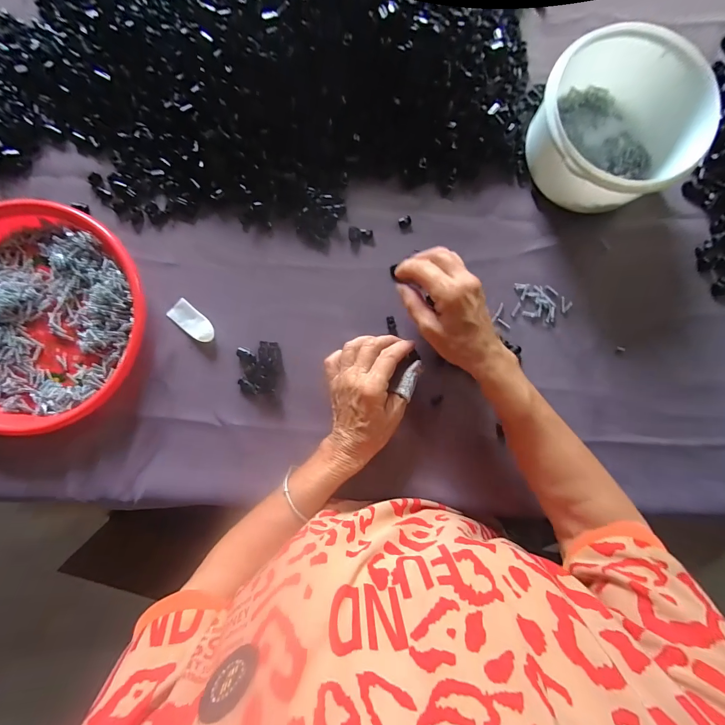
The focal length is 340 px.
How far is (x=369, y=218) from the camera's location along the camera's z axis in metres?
0.396

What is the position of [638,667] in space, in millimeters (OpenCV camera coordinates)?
(143, 158, 174)

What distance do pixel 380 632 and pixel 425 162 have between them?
16.93 inches

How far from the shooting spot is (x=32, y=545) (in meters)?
0.957

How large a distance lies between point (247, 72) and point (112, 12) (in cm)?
16.5

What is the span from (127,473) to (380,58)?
50.7 cm

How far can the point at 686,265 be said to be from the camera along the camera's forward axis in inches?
15.63

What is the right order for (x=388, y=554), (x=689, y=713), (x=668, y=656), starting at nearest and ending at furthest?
(x=689, y=713) → (x=668, y=656) → (x=388, y=554)

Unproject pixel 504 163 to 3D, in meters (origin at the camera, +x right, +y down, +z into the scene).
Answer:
(0.162, -0.227, 0.396)

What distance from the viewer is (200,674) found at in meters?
0.203

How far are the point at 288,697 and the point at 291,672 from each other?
0.40 inches

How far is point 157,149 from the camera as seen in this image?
1.270 ft

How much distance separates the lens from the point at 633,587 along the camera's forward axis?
0.220 m

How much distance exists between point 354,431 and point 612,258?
35.6 centimetres

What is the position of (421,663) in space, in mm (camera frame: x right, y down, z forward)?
(30, 156, 174)

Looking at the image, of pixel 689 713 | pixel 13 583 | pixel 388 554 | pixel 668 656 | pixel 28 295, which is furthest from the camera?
pixel 13 583

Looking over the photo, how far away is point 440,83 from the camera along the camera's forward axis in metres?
0.359

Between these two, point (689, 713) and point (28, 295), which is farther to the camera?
point (28, 295)

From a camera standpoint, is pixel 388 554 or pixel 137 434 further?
pixel 137 434

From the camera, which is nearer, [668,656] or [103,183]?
[668,656]

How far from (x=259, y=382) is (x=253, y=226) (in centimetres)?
17.7

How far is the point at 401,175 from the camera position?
39.6 centimetres

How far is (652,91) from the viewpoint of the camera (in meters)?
0.374
